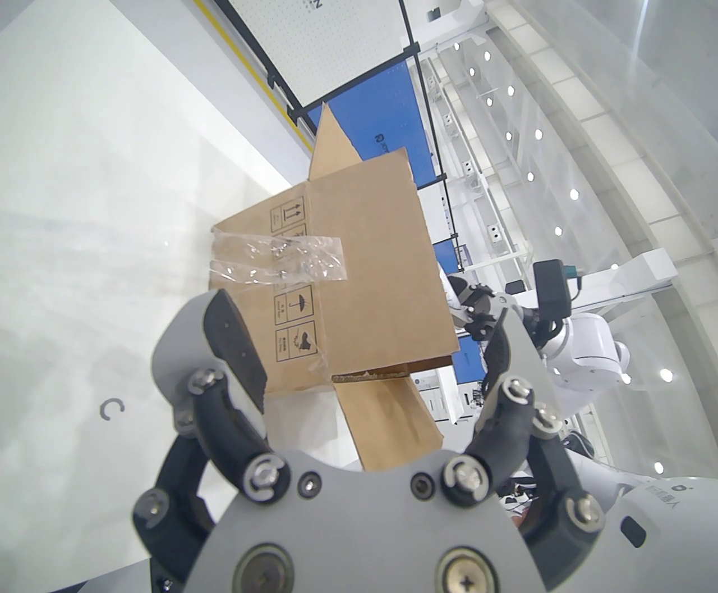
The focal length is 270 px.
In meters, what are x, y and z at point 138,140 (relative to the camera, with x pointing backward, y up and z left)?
(-0.301, 0.186, 0.272)

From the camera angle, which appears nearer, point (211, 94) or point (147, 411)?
point (147, 411)

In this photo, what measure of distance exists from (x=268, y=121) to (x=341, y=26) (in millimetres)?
835

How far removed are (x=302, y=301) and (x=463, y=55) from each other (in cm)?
933.9

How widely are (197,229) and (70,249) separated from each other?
14.4cm

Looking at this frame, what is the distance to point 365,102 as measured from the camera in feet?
7.566

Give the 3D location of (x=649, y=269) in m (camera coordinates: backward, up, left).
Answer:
(-3.903, 0.422, -4.431)

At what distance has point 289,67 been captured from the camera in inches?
77.96

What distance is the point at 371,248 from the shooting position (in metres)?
0.282

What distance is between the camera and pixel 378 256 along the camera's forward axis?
0.277 metres

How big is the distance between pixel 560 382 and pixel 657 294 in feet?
19.150

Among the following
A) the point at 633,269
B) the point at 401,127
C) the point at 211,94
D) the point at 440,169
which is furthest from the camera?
the point at 633,269

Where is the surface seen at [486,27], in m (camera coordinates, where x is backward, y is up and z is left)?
(-5.394, 5.849, -2.603)

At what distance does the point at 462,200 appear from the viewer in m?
6.440

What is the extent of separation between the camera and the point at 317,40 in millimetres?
1849

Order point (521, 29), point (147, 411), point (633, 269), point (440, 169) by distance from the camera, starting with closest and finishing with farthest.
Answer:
point (147, 411) → point (440, 169) → point (633, 269) → point (521, 29)

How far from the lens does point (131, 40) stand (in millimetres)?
313

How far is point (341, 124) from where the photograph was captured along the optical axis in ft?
8.094

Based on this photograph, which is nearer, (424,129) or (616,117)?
(424,129)

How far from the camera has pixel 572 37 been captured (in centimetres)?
420.2

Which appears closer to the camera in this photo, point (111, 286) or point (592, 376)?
point (111, 286)

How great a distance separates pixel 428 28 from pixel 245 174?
7.336 m

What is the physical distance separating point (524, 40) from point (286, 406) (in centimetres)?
768.2
